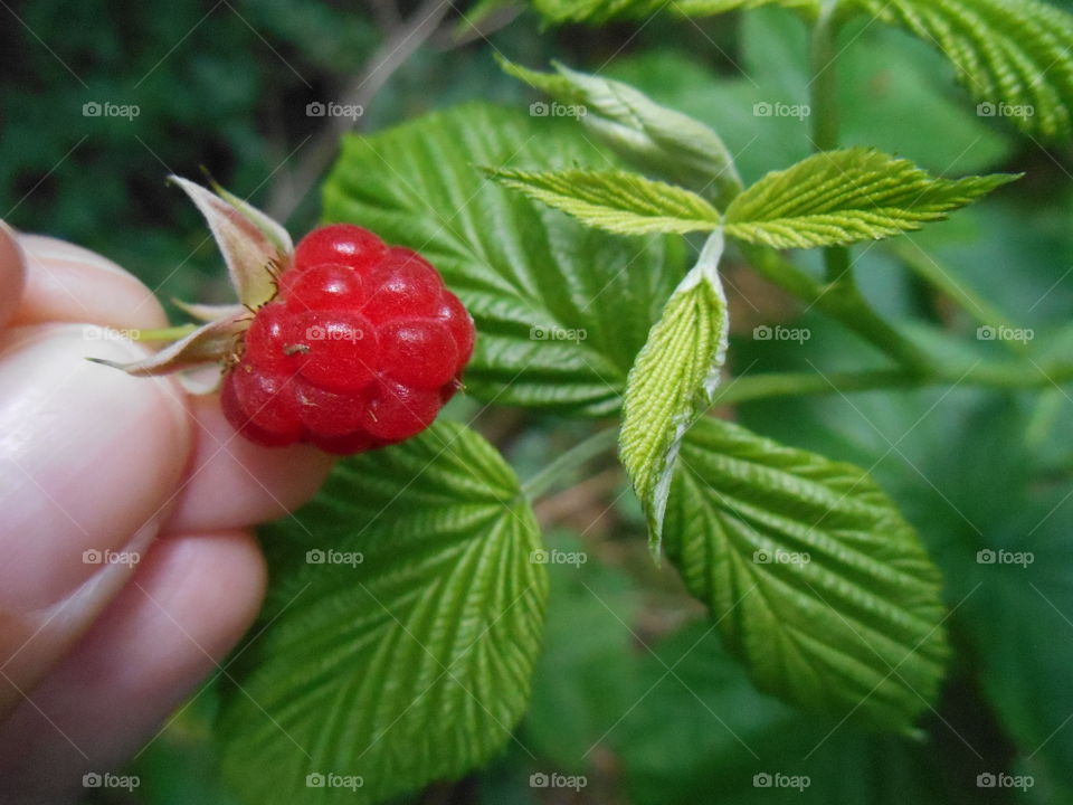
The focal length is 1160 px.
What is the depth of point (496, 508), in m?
0.09
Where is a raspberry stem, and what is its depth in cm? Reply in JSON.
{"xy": [162, 333], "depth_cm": 8.1}
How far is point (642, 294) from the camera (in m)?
0.09
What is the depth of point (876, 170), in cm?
7.5
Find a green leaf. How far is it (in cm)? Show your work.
Position in the image: (512, 252)
Edges: (388, 131), (629, 366)
Size in pixels = sqrt((629 - 388)**2 + (366 - 131)**2) = 337 px
Real size ~ 2.7 cm
Depth = focal length * real size / size in pixels = 1160 * 2.7 / 337 = 9.3 cm
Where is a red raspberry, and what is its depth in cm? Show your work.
Position in the image: (349, 348)
Edges: (235, 426), (443, 283)
Size in pixels = sqrt((443 - 235)**2 + (426 - 283)**2) = 252 px
Real size ~ 1.7 cm
Depth = focal length * real size / size in pixels = 1160 * 1.7 / 252 = 7.8 cm
